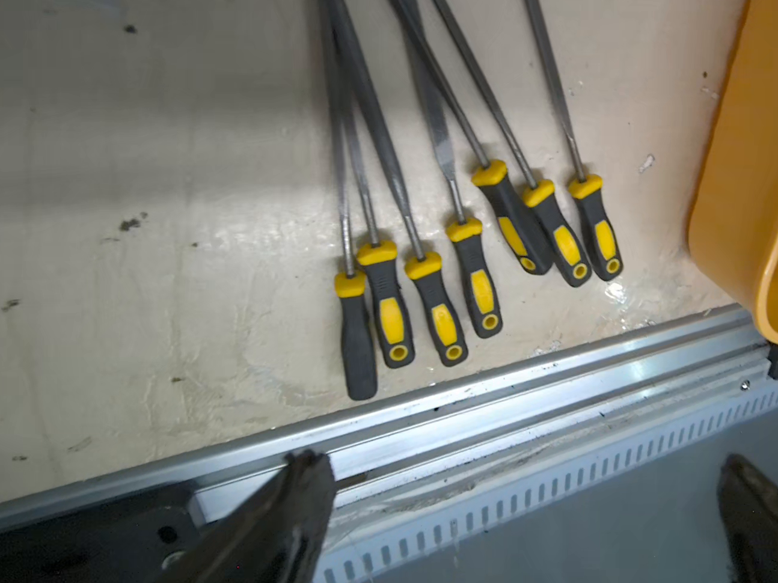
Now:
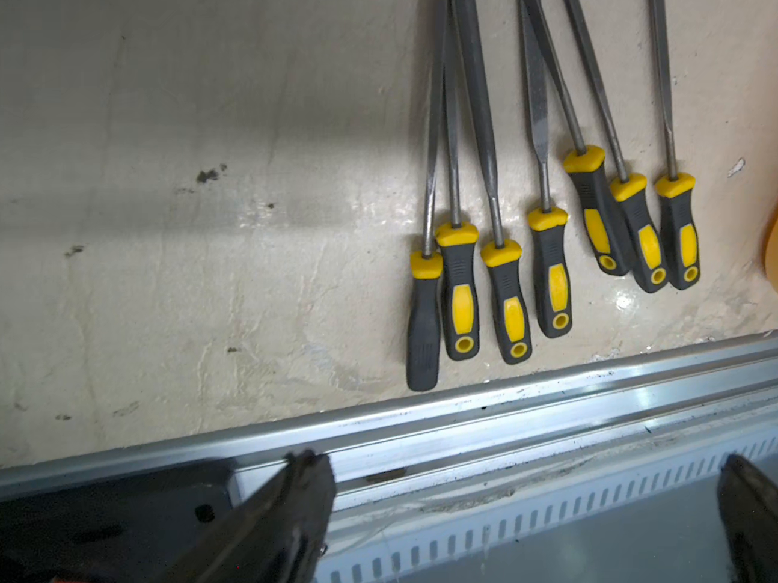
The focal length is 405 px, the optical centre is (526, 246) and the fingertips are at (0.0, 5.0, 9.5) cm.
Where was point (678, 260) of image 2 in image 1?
[598, 254]
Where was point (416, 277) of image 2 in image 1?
[341, 296]
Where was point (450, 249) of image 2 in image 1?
[371, 267]
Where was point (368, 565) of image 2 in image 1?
[340, 568]
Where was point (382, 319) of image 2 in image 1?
[319, 337]
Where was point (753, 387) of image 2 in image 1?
[700, 364]
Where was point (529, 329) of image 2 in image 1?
[462, 332]
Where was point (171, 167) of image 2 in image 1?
[93, 220]
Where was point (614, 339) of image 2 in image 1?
[554, 333]
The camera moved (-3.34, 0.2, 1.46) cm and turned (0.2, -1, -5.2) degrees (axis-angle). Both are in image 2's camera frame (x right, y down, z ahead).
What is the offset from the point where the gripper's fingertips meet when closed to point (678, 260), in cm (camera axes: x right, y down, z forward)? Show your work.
In image 1: (598, 254)
Lens distortion: small
Corrected for the turn = (598, 254) rotated by (-0.2, 1, 5.2) degrees = (604, 262)
Parallax in x = 604 − 678 = -74 px
Pixels from centre = 604 − 526 = 78 px
Depth = (focal length × move right − pixels from centre × move ahead) ÷ parallax = (405 × (-3.34) − 78 × 1.46) ÷ (-74) = (-1352.7 − 113.88) ÷ (-74) = -1466.58 ÷ (-74) = 19.8 cm
Right of the camera = (x − centre x) × depth ÷ focal length = (678 − 526) × 19.8 ÷ 405 = 7.4 cm
Down from the camera = (y − centre y) × depth ÷ focal length = (260 − 246) × 19.8 ÷ 405 = 0.7 cm
Offset = (right, down, depth) − fingertips = (7.4, 0.7, 19.8) − (0.0, 5.0, 9.5) = (7.4, -4.3, 10.3) cm
Between the fingers? no
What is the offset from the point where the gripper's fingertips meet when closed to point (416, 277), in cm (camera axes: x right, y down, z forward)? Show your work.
In image 1: (341, 296)
Lens distortion: small
Corrected for the turn = (341, 296) rotated by (-0.2, 1, 5.2) degrees = (346, 281)
Parallax in x = 346 − 416 = -70 px
Pixels from centre = 346 − 526 = -180 px
Depth = (focal length × move right − pixels from centre × move ahead) ÷ parallax = (405 × (-3.34) − (-180) × 1.46) ÷ (-70) = (-1352.7 − (-262.8)) ÷ (-70) = -1089.9 ÷ (-70) = 15.6 cm
Right of the camera = (x − centre x) × depth ÷ focal length = (416 − 526) × 15.6 ÷ 405 = -4.2 cm
Down from the camera = (y − centre y) × depth ÷ focal length = (277 − 246) × 15.6 ÷ 405 = 1.2 cm
Offset = (right, down, depth) − fingertips = (-4.2, 1.2, 15.6) − (0.0, 5.0, 9.5) = (-4.2, -3.8, 6.1) cm
Between the fingers? no
